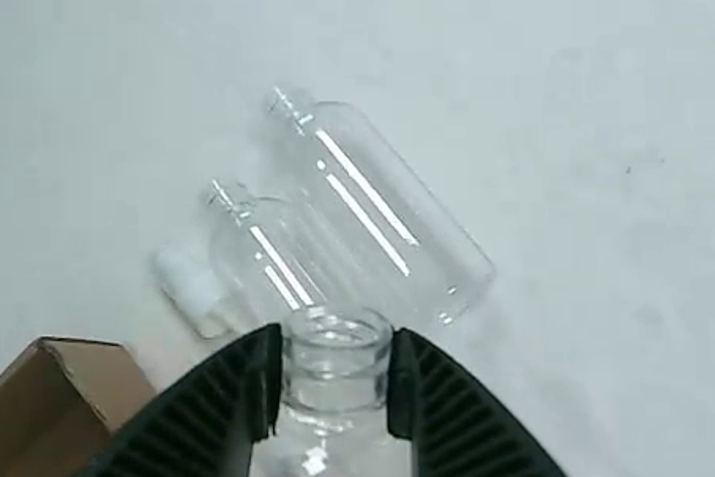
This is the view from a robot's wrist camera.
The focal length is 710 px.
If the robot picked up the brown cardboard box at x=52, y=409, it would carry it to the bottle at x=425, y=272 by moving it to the right in the frame.
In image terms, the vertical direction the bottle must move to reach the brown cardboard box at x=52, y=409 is down.
